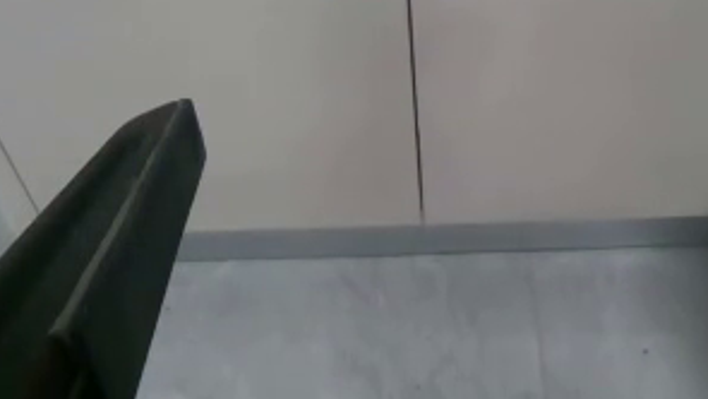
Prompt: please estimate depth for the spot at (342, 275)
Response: 99 centimetres.

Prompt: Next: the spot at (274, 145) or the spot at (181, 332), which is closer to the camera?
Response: The spot at (274, 145).

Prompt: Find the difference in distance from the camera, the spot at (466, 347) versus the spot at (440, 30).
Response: 22 centimetres.

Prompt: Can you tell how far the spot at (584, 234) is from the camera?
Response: 96 centimetres.

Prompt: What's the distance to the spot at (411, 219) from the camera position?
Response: 88 centimetres.

